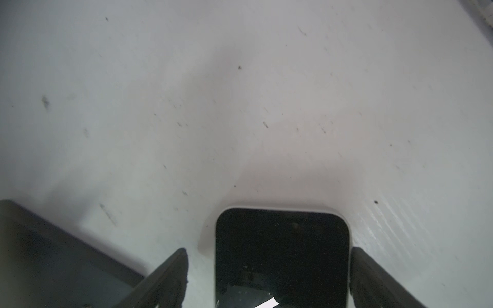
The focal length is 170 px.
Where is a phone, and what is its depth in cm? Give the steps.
Pixel: (283, 251)
Endpoints: (215, 257), (349, 257)
Size in pixels = 349 - 215 = 134 px
Real size: about 6.8 cm
Depth = focal length * real size / size in pixels = 170 * 6.8 / 134 = 8.6 cm
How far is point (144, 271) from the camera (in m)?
0.101
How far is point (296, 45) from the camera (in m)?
0.092
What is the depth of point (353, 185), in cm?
9.2
